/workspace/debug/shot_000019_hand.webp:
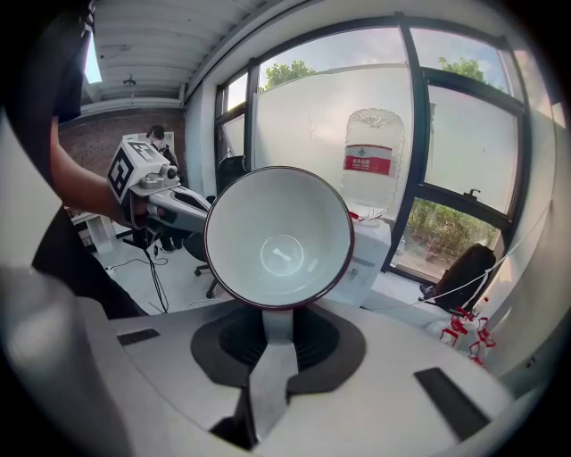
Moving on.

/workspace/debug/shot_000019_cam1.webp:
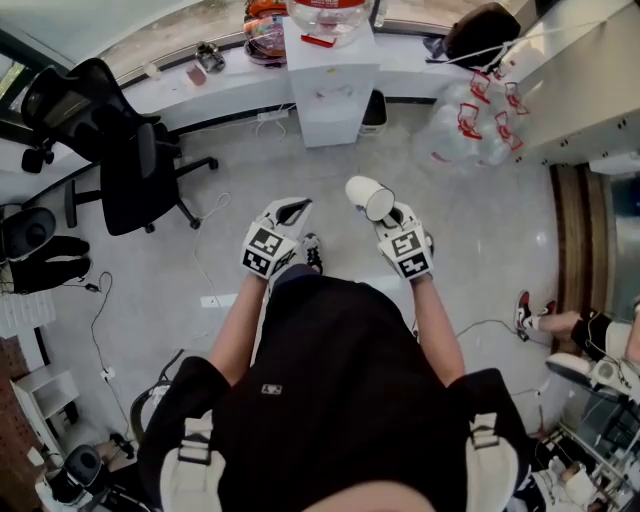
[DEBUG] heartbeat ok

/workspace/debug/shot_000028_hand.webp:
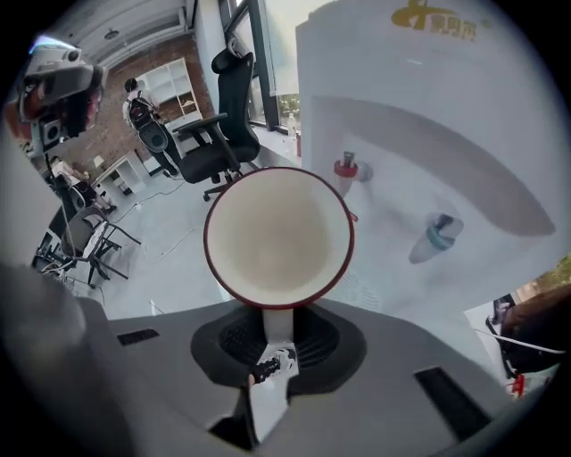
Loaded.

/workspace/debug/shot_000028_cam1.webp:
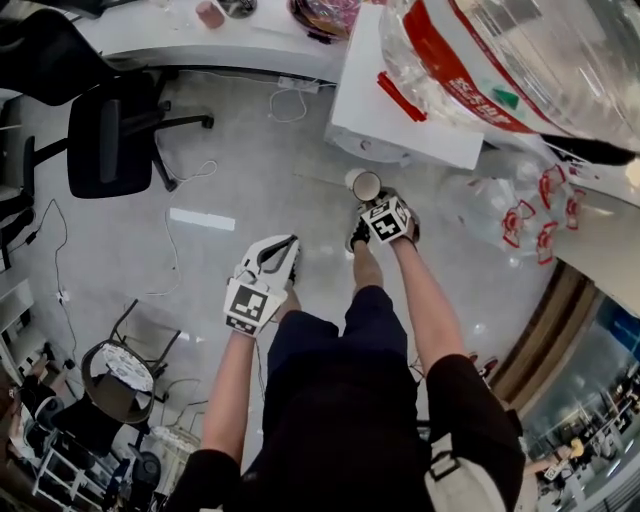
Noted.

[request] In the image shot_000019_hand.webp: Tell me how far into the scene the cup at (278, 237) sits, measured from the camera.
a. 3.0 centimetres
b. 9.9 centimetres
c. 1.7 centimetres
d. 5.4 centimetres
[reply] b. 9.9 centimetres
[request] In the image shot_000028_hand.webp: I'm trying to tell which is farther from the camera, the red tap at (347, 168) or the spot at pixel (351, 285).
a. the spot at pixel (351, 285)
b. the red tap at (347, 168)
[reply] a. the spot at pixel (351, 285)
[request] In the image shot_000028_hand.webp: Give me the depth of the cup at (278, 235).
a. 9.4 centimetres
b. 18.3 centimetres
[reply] a. 9.4 centimetres
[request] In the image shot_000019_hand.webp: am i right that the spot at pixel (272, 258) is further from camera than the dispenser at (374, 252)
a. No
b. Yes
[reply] a. No
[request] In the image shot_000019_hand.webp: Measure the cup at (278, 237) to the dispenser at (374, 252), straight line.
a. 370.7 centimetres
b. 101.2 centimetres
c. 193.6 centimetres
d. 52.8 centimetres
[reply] d. 52.8 centimetres
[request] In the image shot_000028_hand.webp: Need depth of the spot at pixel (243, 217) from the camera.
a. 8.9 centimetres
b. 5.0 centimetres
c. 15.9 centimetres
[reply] a. 8.9 centimetres
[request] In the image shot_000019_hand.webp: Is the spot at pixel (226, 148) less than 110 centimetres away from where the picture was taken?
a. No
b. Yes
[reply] a. No
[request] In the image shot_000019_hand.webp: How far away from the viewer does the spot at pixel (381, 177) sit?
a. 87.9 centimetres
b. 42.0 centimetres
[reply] b. 42.0 centimetres
